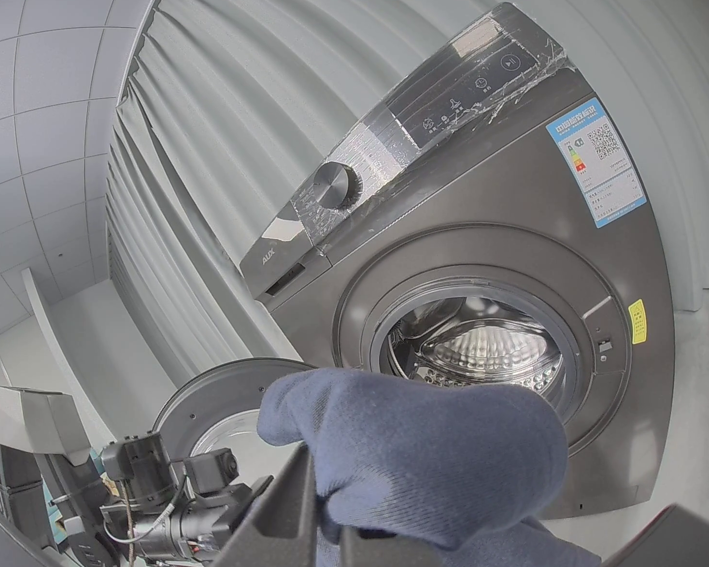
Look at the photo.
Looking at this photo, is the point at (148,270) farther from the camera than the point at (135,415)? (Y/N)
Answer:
N.
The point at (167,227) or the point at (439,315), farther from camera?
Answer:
The point at (167,227).
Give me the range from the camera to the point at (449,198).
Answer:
About 262mm.
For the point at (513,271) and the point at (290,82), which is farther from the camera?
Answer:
The point at (290,82).
